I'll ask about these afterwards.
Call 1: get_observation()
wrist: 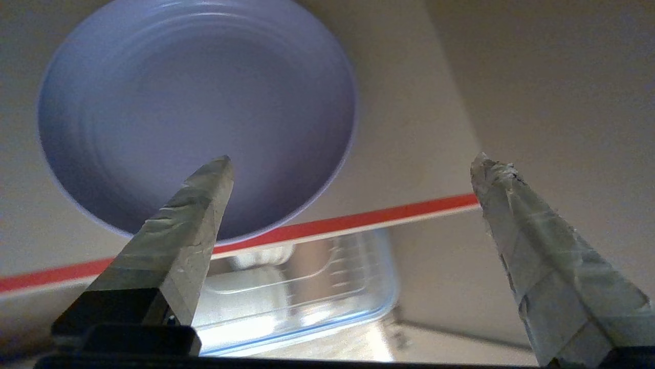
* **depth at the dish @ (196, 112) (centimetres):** 23.7
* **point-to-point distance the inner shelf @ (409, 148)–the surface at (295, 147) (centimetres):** 8.5
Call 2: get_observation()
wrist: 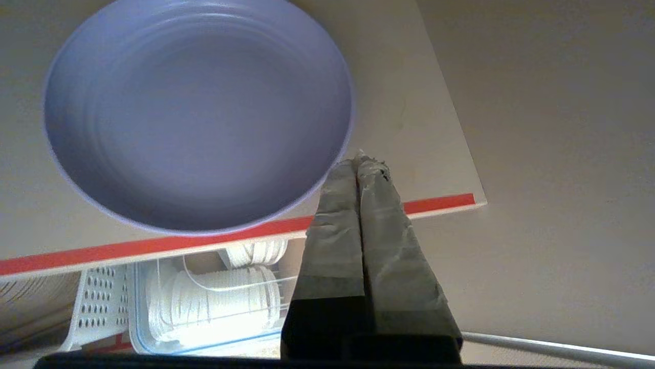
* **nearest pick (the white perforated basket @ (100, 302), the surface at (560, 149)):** surface at (560, 149)
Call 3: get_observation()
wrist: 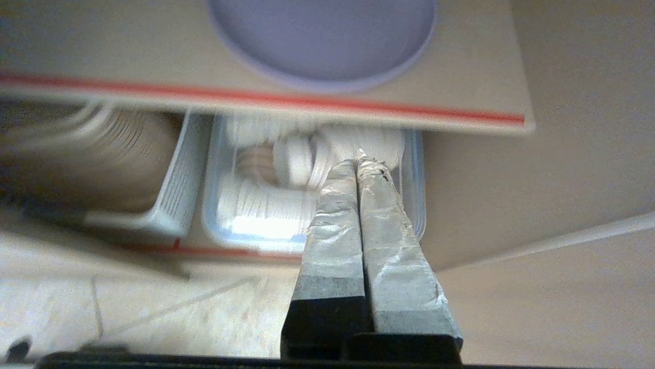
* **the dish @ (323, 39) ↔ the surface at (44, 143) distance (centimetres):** 30.1
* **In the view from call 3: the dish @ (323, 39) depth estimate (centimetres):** 28.8
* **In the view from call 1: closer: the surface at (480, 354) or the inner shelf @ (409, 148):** inner shelf @ (409, 148)
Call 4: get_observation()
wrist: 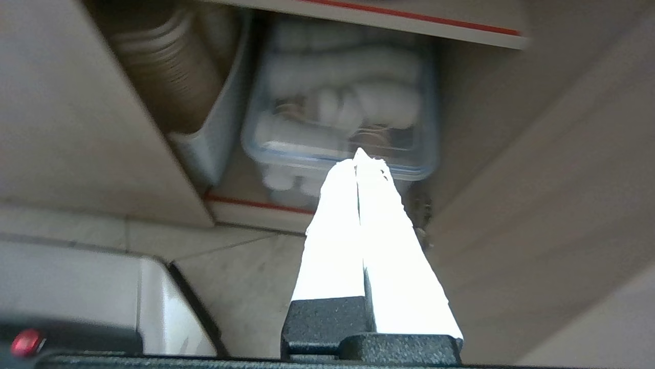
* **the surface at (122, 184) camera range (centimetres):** 52.4
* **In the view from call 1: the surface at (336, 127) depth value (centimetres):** 22.4
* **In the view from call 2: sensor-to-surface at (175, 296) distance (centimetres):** 37.7
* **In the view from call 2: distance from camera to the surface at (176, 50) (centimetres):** 25.7
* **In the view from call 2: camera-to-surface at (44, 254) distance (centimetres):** 19.2
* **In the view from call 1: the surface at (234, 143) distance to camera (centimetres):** 22.9
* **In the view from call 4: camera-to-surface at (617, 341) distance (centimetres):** 22.7
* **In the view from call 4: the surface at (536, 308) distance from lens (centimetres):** 30.5
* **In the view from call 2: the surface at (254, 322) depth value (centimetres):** 37.7
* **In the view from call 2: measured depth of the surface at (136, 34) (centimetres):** 25.0
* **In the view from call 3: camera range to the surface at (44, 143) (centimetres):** 33.0
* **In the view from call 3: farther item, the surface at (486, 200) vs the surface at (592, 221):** surface at (486, 200)
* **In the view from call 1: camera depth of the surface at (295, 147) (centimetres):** 22.5
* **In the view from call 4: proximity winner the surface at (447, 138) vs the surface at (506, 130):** surface at (506, 130)
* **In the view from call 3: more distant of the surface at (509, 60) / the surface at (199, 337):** surface at (199, 337)
